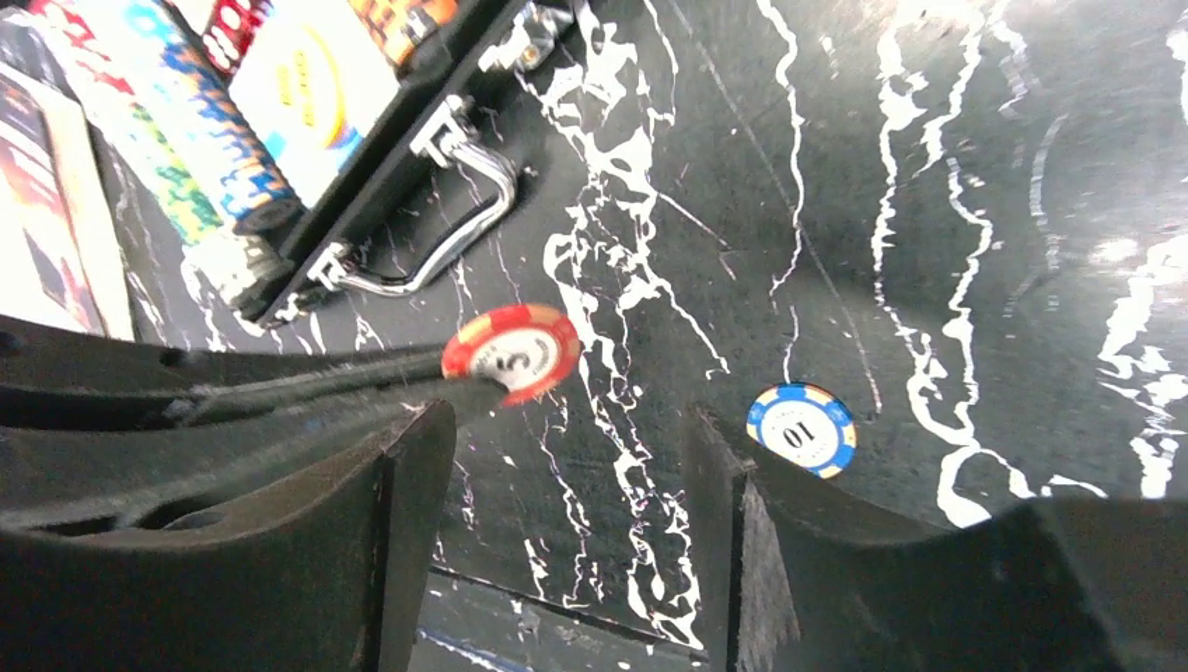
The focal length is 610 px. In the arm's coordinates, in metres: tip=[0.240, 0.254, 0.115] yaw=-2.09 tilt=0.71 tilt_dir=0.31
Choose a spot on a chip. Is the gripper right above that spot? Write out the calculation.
Chip: at (517, 346)
Spot straight below the gripper: (714, 296)
Error right in the image ≈ -0.025 m
Error up in the image ≈ 0.006 m (as if seen from straight overhead; perspective puts the point's pixel below the landing spot)
Image right, in the arm's axes = (cos(yaw), sin(yaw)) = (cos(-2.09), sin(-2.09)) = (-0.496, -0.868)
Image up, in the arm's axes = (-sin(yaw), cos(yaw)) = (0.868, -0.496)
Move = error right × image right + error up × image up = -0.025 × (-0.496, -0.868) + 0.006 × (0.868, -0.496) = (0.018, 0.019) m
Target = tip + move = (0.240, 0.254) + (0.018, 0.019) = (0.258, 0.273) m
Length of the move = √(0.018² + 0.019²) = 0.026 m
Lined up (within 0.02 m)? 0.026 ≥ 0.02, so no
